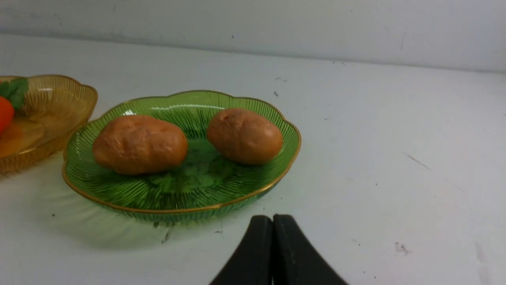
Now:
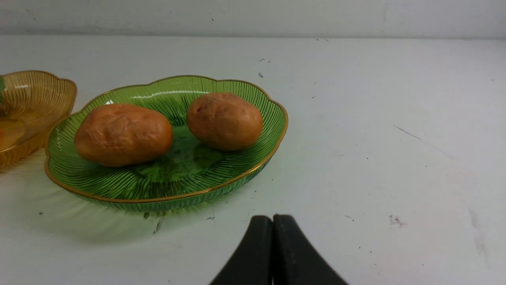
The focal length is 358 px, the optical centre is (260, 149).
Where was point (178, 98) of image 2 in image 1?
[194, 112]
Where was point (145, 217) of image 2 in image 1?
[155, 226]
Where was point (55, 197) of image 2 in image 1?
[69, 200]
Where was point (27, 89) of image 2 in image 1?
[49, 92]
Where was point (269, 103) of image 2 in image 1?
[283, 123]
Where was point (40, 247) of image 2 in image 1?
[51, 248]
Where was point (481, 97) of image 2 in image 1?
[493, 131]
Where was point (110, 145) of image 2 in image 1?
[126, 154]
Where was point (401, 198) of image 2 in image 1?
[408, 227]
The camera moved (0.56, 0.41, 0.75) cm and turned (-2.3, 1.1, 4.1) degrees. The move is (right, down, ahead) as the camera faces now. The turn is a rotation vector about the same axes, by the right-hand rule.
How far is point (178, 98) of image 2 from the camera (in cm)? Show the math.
Match in image 1: (194, 112)
Lens distortion: small
Corrected for the turn = (194, 112) rotated by (2.3, -1.1, -4.1) degrees = (184, 102)
Disparity in x = 184 - 178 = 6 px, too small to triangulate
Depth by eye ~ 46.1 cm
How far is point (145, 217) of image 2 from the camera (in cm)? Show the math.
Match in image 1: (155, 226)
Lens distortion: small
Corrected for the turn = (155, 226) rotated by (2.3, -1.1, -4.1) degrees = (154, 219)
Disparity in x = 154 - 145 = 9 px, too small to triangulate
Depth by eye ~ 33.3 cm
